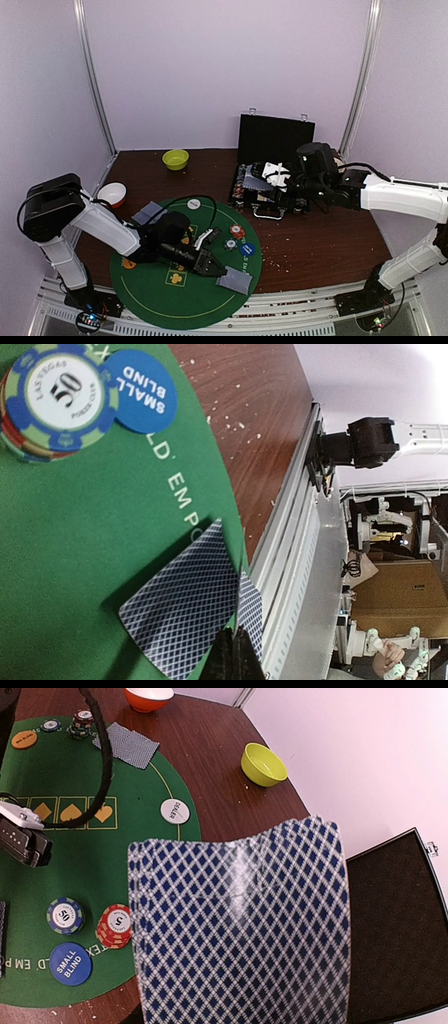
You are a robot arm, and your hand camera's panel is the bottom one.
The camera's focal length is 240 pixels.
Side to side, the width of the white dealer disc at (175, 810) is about 1.8 in.
